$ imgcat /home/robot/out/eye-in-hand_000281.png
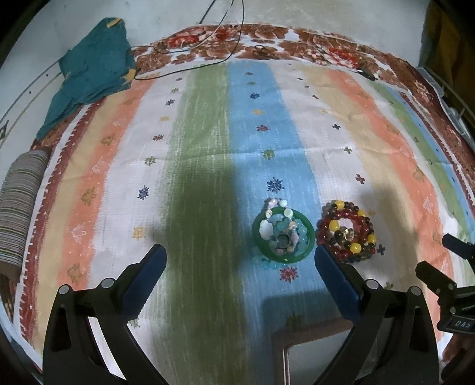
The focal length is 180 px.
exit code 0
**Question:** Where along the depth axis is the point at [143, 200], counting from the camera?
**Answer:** 23.4 centimeters

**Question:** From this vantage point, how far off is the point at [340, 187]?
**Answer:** 24.0 centimeters

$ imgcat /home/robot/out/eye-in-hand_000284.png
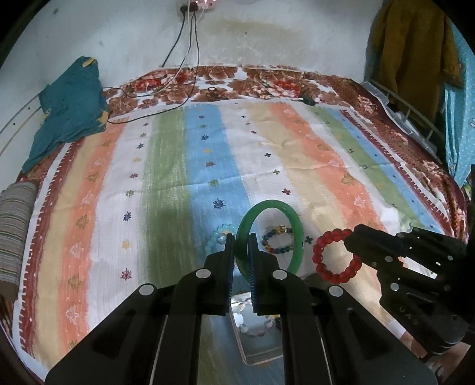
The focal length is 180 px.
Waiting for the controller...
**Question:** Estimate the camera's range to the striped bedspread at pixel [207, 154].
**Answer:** 44.4 centimeters

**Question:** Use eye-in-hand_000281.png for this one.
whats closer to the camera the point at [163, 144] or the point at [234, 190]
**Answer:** The point at [234, 190]

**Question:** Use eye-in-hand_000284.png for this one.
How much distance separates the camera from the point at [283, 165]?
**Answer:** 43.3 centimeters

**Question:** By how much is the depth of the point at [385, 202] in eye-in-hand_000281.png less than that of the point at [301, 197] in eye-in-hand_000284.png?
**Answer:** 15.0 centimeters

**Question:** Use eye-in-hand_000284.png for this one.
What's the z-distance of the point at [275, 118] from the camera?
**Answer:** 59.2 centimeters

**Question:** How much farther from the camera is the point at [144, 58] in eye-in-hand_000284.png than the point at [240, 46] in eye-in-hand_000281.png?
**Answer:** 11.4 centimeters

